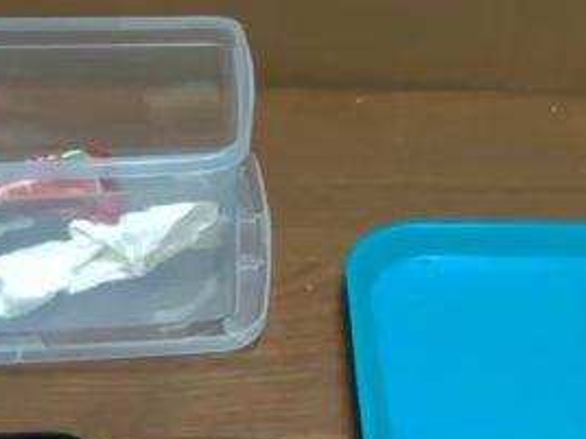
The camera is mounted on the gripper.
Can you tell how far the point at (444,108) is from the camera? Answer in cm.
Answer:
57.3
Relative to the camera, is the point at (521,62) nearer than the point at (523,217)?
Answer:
Nope.
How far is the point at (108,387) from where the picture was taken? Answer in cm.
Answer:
32.5
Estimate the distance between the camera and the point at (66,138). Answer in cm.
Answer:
46.7
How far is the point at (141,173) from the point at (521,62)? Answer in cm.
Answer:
40.7
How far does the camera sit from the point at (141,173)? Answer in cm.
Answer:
30.7
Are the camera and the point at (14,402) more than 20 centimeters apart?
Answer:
Yep.
